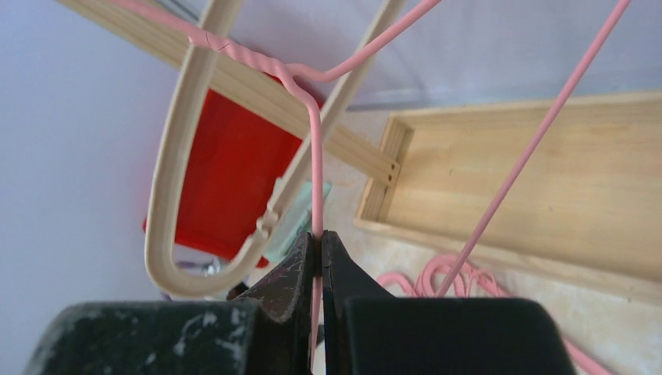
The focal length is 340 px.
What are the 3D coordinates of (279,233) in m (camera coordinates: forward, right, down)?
(0.753, -0.115, 0.098)

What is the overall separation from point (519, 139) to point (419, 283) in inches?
10.73

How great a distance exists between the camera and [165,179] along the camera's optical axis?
0.19 metres

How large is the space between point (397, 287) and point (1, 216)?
2.208 ft

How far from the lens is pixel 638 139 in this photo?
1.376 ft

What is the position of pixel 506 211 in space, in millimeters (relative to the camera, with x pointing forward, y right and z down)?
(492, 256, 31)

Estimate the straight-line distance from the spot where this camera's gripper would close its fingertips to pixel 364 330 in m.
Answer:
0.12

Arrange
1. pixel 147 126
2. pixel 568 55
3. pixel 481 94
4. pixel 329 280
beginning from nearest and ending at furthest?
pixel 329 280
pixel 568 55
pixel 481 94
pixel 147 126

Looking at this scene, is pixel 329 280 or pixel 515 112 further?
pixel 515 112

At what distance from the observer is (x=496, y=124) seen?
54.2 centimetres

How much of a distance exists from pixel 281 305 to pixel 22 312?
773 mm

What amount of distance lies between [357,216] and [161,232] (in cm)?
44.0

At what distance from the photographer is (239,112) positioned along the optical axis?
0.79m

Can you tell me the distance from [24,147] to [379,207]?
2.044 ft

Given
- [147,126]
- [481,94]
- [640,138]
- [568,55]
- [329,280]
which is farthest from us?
[147,126]

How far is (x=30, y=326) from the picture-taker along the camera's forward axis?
0.60 metres

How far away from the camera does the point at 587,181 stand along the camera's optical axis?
1.439 ft

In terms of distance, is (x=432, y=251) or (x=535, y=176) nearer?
(x=535, y=176)

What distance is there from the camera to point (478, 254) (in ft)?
1.47

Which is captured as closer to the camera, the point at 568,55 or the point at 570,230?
the point at 570,230

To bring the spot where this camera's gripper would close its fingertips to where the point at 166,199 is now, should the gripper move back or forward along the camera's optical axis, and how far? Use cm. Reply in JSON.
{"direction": "forward", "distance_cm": 4.7}

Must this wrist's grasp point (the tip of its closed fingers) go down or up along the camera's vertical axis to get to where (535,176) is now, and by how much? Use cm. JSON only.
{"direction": "up", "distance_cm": 3.9}

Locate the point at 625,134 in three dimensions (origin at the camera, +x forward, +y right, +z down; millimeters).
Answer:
(429, 379, -71)

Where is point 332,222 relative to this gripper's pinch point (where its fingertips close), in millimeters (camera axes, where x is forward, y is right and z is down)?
(574, 6, 49)

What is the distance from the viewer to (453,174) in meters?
0.57

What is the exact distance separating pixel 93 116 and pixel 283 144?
412mm

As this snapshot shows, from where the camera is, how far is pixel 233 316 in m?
0.03
